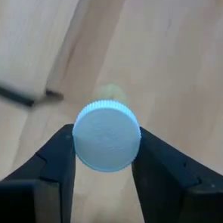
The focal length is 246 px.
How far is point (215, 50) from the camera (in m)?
0.36
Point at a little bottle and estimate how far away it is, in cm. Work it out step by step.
Pixel: (106, 135)
Edge pixels: (72, 136), (140, 136)
Size in the image = 140 − 72 = 68 px
Actual size ≈ 2.5 cm
Depth = focal length × actual size ÷ size in the image = 246 × 2.5 ÷ 68 = 9.0 cm
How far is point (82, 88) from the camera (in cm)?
37.0
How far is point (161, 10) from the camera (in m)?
0.36
